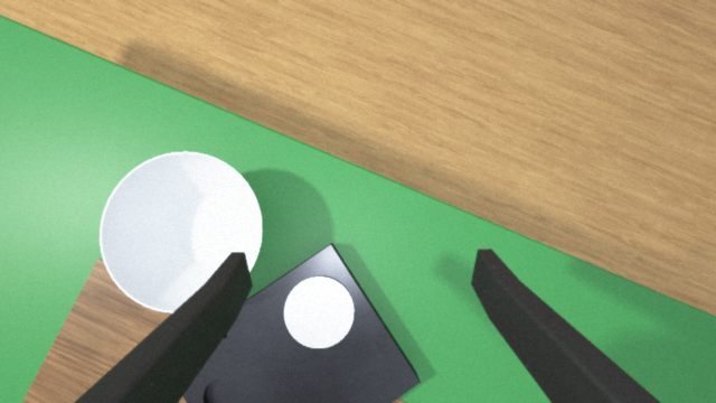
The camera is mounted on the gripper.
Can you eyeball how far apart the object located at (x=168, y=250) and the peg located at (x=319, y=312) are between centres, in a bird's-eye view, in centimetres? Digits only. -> 10.0
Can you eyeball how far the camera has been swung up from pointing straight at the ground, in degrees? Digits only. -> 5
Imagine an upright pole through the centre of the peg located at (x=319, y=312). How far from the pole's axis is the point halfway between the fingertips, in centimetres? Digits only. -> 4.9
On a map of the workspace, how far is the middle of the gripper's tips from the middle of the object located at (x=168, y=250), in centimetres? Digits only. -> 11.0
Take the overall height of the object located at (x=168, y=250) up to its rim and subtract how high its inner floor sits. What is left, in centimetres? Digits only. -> 3.8
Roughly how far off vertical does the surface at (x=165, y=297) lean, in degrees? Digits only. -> 25
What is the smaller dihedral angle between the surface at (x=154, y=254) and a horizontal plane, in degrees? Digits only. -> 54
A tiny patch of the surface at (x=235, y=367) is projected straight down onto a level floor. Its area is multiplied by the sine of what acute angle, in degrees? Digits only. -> 90
